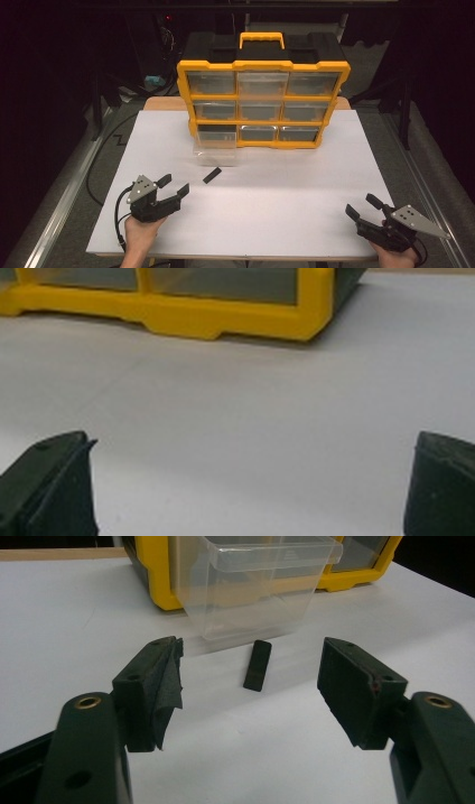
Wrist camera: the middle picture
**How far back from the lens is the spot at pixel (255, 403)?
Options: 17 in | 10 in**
10 in

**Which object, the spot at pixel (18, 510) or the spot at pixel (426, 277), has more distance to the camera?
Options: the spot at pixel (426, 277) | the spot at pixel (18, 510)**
the spot at pixel (426, 277)

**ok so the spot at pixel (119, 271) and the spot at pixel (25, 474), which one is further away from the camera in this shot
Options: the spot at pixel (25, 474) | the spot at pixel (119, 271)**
the spot at pixel (119, 271)

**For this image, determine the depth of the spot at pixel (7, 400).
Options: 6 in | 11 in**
11 in

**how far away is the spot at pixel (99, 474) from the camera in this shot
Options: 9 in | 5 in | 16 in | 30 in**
9 in

